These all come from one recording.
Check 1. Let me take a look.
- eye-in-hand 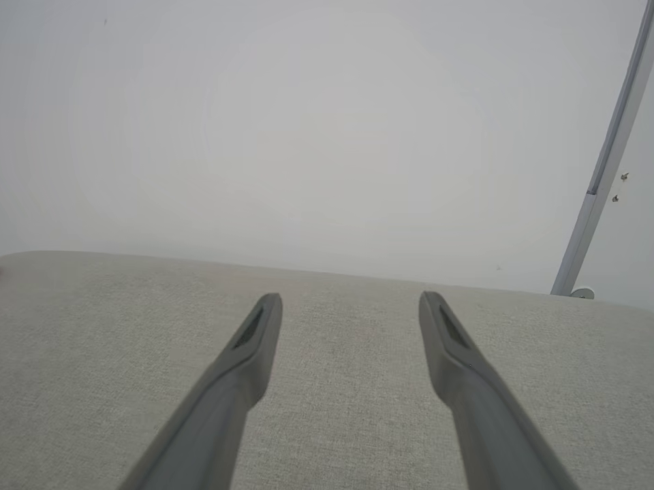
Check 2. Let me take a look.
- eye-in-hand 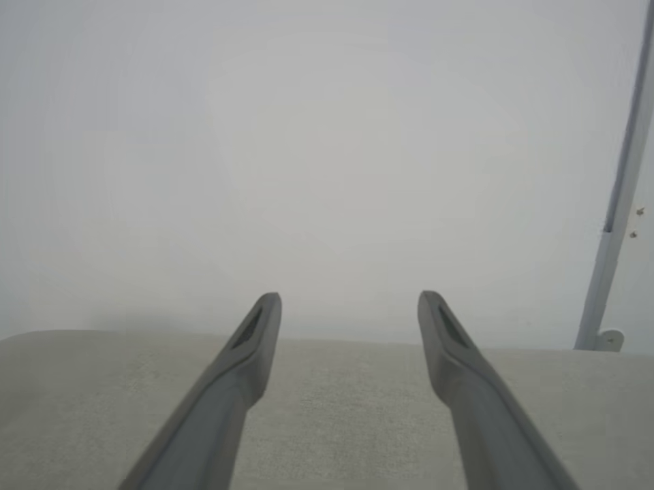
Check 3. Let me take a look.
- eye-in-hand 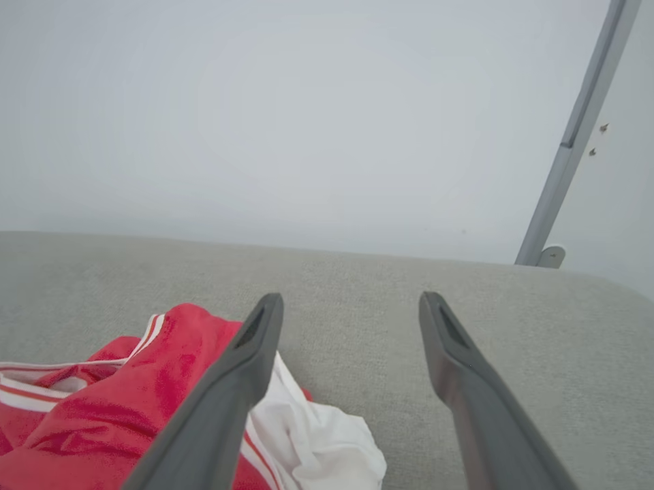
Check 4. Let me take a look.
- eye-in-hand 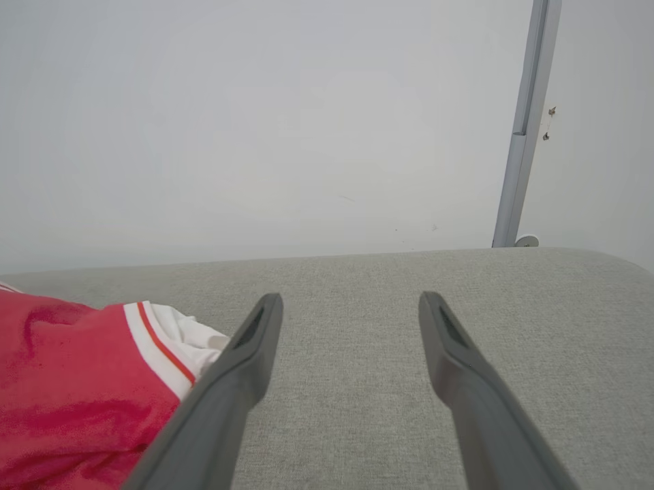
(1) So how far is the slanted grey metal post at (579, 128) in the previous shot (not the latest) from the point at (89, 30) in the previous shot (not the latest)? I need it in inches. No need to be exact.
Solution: ~29 inches
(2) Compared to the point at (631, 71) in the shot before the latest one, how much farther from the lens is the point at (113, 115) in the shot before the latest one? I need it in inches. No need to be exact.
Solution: ~4 inches
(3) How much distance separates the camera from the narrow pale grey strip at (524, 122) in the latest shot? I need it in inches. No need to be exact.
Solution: ~22 inches
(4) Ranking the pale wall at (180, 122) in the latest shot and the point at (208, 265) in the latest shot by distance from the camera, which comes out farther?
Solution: the pale wall at (180, 122) in the latest shot
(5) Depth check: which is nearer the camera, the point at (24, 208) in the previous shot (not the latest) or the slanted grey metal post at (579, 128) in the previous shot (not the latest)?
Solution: the slanted grey metal post at (579, 128) in the previous shot (not the latest)
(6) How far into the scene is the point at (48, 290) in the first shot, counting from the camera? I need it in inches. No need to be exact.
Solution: ~18 inches
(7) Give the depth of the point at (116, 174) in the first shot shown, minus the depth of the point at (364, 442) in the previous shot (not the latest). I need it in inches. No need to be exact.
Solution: 18 inches
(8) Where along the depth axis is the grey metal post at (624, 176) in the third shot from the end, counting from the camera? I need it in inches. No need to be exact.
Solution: ~19 inches
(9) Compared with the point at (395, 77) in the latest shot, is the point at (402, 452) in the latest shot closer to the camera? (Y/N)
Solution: Y
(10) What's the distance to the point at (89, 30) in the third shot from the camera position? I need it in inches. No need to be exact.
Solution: ~20 inches
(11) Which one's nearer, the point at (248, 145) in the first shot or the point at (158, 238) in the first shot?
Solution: the point at (248, 145) in the first shot
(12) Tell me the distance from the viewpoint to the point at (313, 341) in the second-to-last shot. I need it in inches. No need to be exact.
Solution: ~13 inches
